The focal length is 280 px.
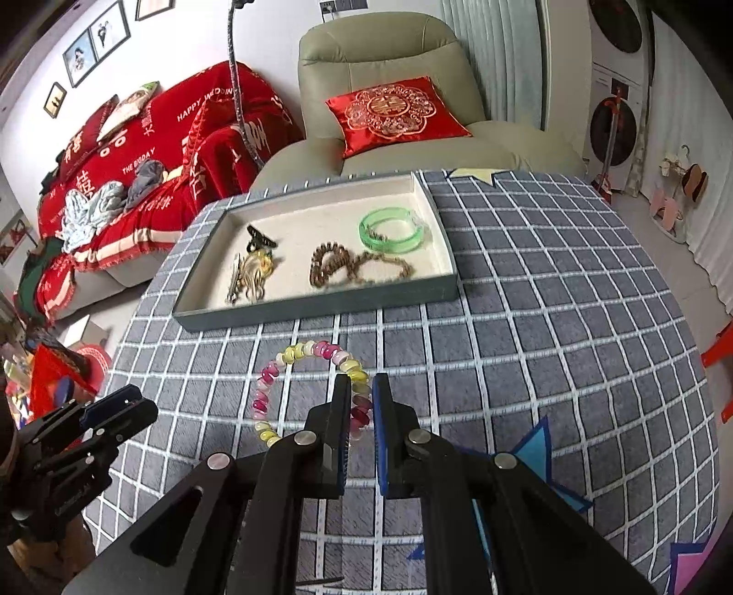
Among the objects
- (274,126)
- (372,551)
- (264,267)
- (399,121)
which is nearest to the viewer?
(372,551)

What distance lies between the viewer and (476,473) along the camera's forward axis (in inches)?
2.57

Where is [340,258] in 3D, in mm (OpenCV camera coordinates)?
(-19, -55, 285)

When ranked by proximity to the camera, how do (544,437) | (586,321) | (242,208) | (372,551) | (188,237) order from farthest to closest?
(188,237) > (242,208) > (586,321) > (544,437) > (372,551)

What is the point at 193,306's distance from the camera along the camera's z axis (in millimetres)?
290

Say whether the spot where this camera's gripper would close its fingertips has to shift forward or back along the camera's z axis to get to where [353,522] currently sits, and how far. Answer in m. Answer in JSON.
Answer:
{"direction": "forward", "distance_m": 0.020}

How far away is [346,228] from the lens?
0.339 metres

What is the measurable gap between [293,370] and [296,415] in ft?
0.132

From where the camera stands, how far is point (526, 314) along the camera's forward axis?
22.3 centimetres

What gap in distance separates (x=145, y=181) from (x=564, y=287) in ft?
5.566

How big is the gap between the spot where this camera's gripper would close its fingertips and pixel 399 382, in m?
0.087

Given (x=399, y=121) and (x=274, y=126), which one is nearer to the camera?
(x=399, y=121)

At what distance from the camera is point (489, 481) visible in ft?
0.201

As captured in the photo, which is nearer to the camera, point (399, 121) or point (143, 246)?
point (399, 121)

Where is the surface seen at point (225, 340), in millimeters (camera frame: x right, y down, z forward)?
(-137, 29, 265)

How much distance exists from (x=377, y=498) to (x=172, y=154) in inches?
68.98

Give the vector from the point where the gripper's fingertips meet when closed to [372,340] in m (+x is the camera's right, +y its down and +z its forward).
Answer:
(0.010, -0.013, 0.107)

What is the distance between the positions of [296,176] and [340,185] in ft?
1.148

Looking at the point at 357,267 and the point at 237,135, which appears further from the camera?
the point at 237,135

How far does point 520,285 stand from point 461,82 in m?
1.149

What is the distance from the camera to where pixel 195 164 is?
0.721m

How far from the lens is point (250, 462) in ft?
0.232

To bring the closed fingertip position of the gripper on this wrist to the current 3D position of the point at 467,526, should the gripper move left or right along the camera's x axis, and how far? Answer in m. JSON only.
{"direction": "right", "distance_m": 0.022}

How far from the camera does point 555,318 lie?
21.3 centimetres

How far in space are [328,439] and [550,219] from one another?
1.249 feet

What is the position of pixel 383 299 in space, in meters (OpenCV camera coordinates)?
(0.021, -0.012, 0.242)

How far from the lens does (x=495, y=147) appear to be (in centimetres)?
63.2
